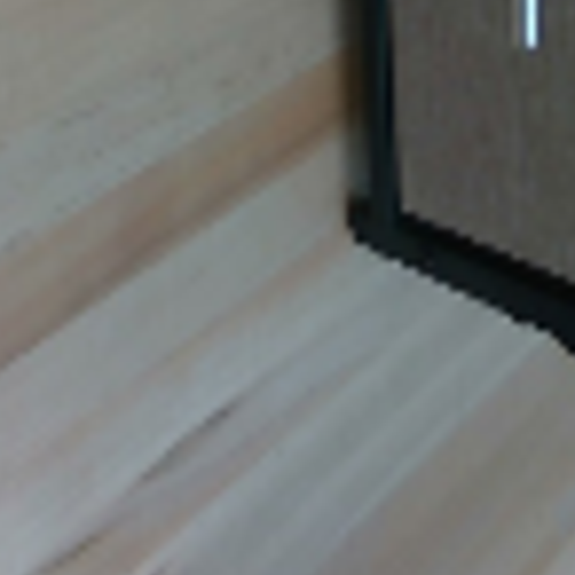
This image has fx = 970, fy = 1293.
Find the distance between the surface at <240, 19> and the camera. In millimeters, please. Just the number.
465
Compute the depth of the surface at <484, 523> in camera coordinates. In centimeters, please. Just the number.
66.9
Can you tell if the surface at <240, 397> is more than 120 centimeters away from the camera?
no
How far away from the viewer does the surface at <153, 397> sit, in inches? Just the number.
18.4
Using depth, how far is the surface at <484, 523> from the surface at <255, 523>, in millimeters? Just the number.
205
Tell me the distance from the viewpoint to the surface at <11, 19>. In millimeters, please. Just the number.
387
